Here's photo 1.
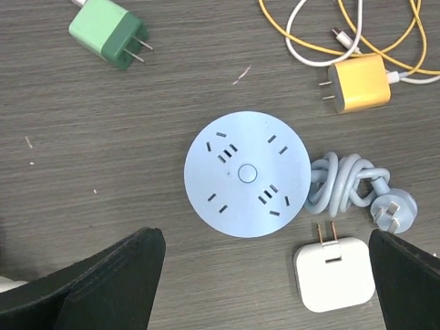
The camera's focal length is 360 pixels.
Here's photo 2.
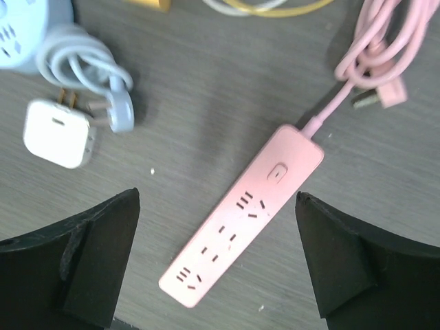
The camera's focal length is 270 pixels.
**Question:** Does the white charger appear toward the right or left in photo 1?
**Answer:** right

